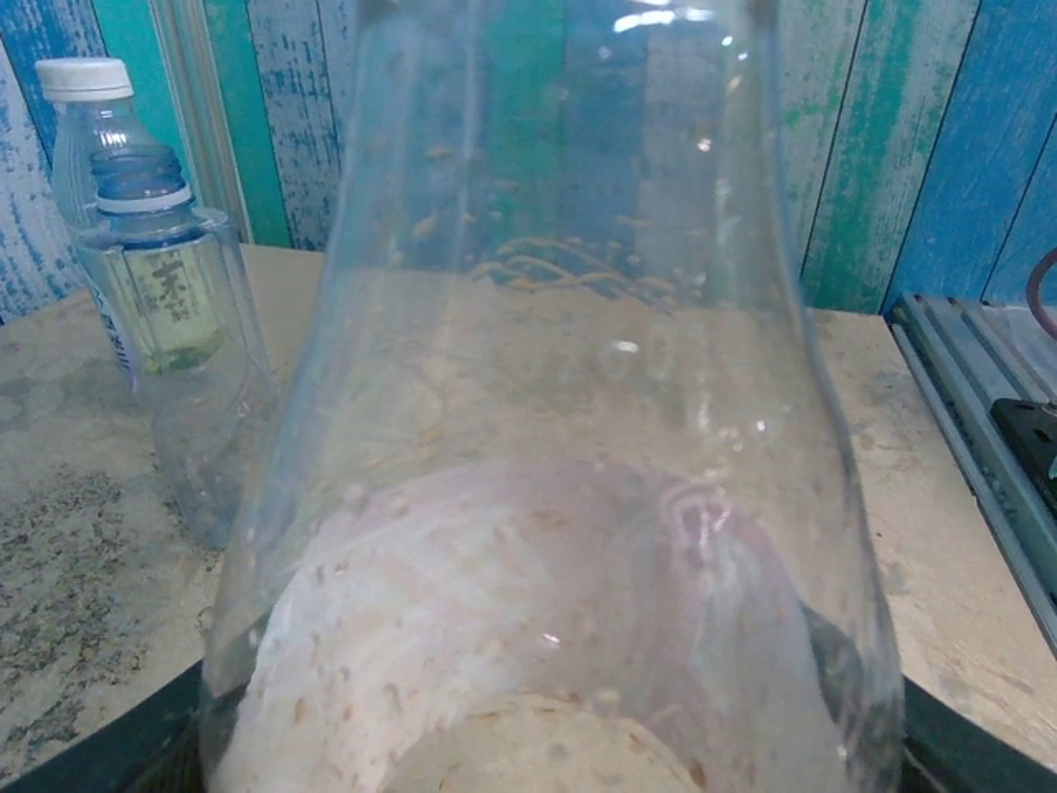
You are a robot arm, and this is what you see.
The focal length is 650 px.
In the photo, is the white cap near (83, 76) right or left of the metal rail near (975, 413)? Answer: Left
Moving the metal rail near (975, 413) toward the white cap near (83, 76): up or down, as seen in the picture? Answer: Up
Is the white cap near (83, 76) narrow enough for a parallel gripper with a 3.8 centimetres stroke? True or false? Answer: True
